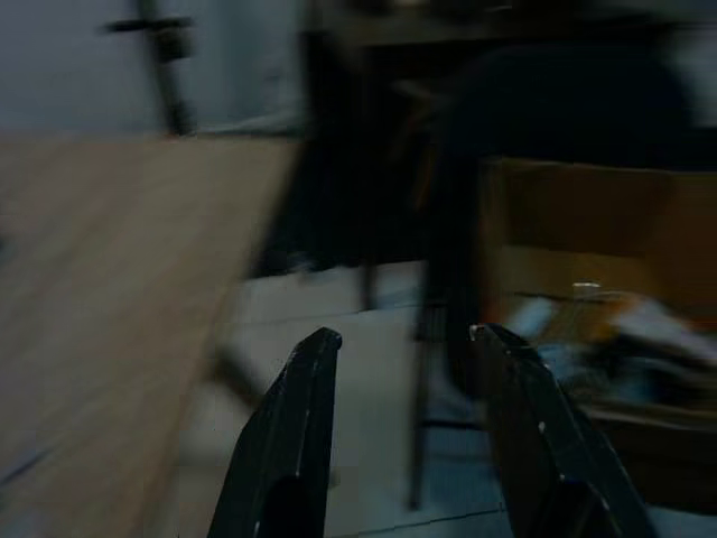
How far does the surface at x=191, y=343 sit from the surface at x=306, y=484?
[A] 254 millimeters
[B] 438 millimeters

[A]

Determine whether the surface at x=258, y=450 is located at a distance greater than 50 millimeters from the camera.
[A] Yes
[B] No

[A]

The surface at x=213, y=303 farther than the surface at x=556, y=460 by?
[A] 69 millimeters
[B] 134 millimeters
[C] 259 millimeters

[C]

How far is the surface at x=126, y=336 from me, looking through this camera?
[A] 308 millimeters
[B] 446 millimeters

[A]

Which one is more distant from the lens: the surface at x=191, y=343 or the surface at x=306, y=484?
[A] the surface at x=306, y=484
[B] the surface at x=191, y=343

[B]

In this picture, how far from the camera is the surface at x=74, y=415?
[A] 265 millimeters
[B] 478 millimeters

[A]

